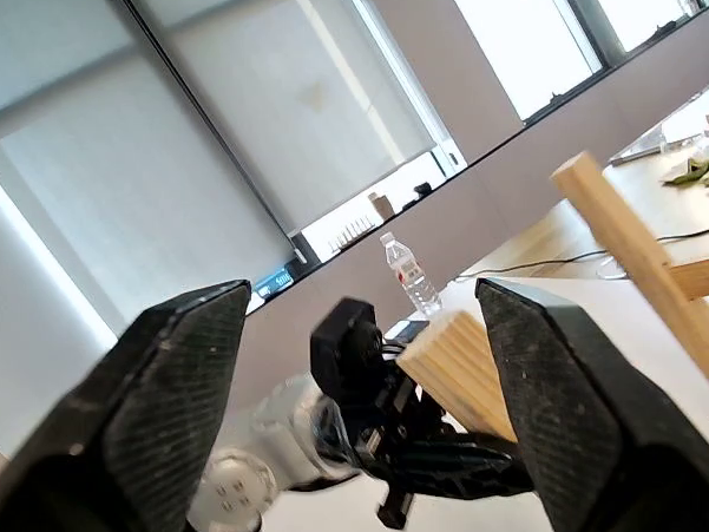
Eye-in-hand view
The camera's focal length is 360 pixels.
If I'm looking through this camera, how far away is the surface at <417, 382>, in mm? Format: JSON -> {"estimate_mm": 198}
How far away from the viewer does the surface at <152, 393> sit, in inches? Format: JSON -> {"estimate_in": 2.4}
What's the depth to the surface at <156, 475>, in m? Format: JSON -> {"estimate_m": 0.061}
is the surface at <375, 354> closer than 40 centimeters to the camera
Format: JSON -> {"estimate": true}
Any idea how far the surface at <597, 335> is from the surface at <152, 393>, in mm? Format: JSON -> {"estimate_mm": 78}
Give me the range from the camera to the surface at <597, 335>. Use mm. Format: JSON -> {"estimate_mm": 63}
